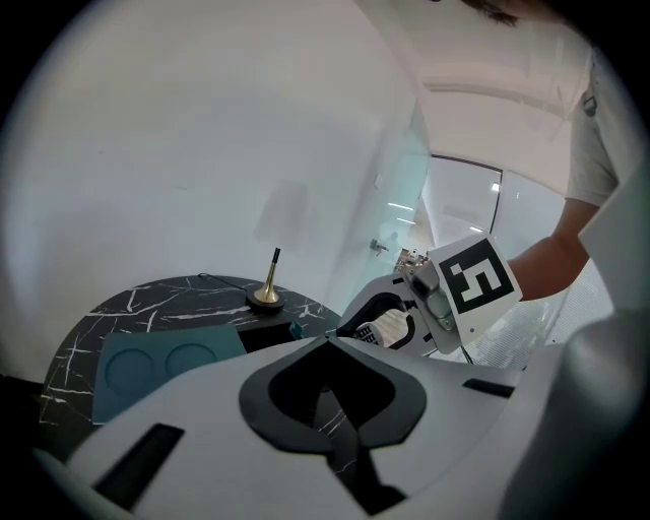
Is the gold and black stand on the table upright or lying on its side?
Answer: It is standing upright.
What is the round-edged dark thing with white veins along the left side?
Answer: A black marble-patterned table
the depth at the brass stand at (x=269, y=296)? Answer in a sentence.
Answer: The distance between the lens and the brass stand at (x=269, y=296) is 47.7cm.
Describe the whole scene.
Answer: A robot or hand-held gripper is seen from its own camera, near a dark marble-patterned table against a white wall. On the table are a teal mat or tray with two circles and a gold and black stand. To the right, a person's arm is beside another device carrying a black and white square marker, with a glass door behind.
